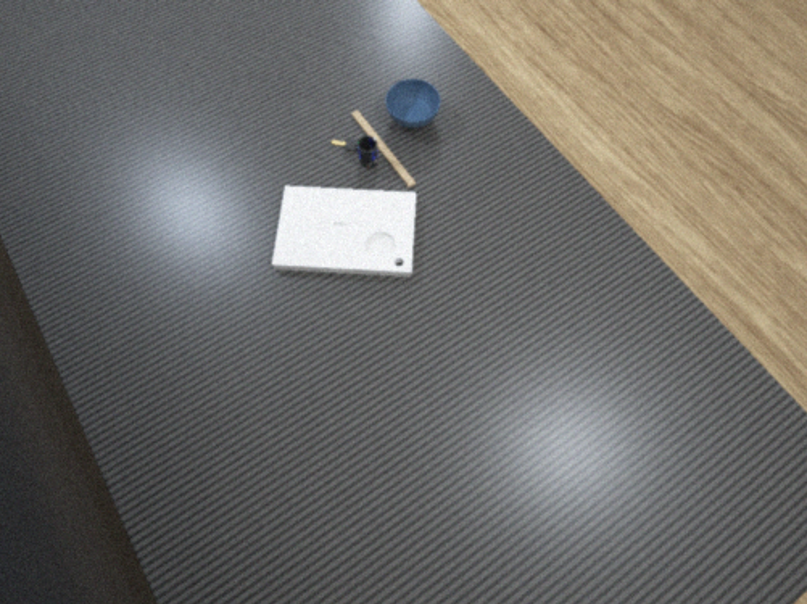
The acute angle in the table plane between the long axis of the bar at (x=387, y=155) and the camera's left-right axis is 56°.
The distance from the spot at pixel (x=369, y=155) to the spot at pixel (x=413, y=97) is 16.1 centimeters.
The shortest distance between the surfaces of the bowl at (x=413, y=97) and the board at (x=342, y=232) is 12.3 centimeters.
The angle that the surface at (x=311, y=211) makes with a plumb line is 90°.
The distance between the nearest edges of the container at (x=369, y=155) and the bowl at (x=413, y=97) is 5.7 centimeters.
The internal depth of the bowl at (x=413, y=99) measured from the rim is 3.4 centimeters.
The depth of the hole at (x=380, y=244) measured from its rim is 0.8 centimeters.
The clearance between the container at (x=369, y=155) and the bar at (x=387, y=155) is 1.2 centimeters.
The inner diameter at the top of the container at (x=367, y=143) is 2.8 centimeters.
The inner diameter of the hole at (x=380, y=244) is 4.6 centimeters.
